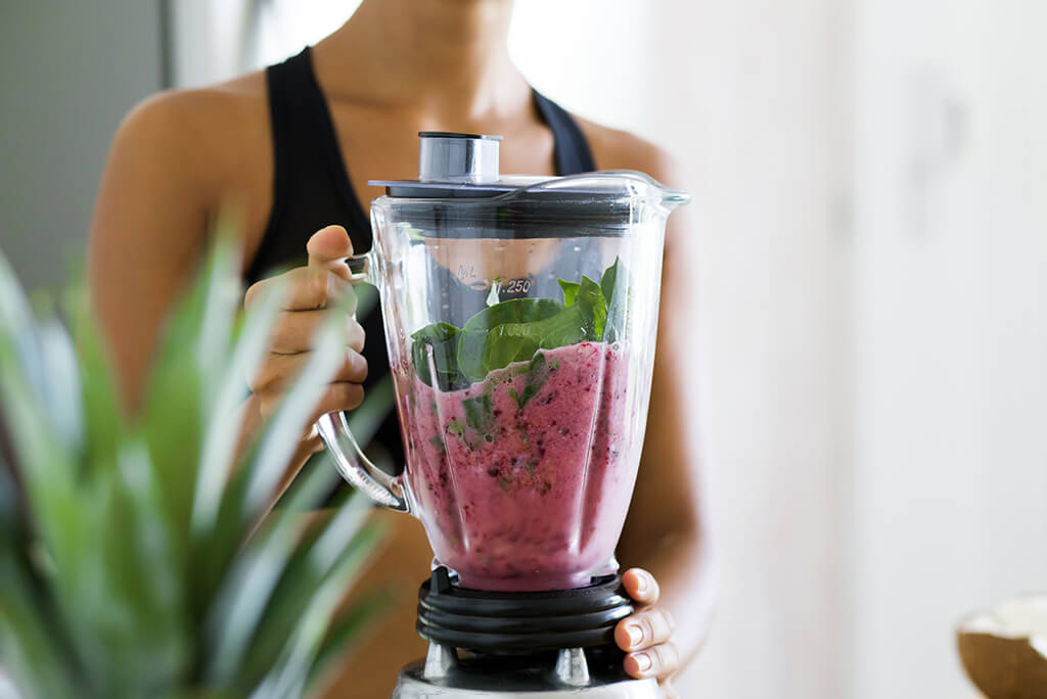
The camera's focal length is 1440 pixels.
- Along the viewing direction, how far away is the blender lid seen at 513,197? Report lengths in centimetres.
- 75 cm or so.
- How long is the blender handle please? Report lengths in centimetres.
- That's around 14 cm.
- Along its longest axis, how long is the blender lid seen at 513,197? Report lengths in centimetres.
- 17 cm, roughly.
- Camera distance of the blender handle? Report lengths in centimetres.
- Around 82 cm.
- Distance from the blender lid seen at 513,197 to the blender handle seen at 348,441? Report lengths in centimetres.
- 17 cm or so.
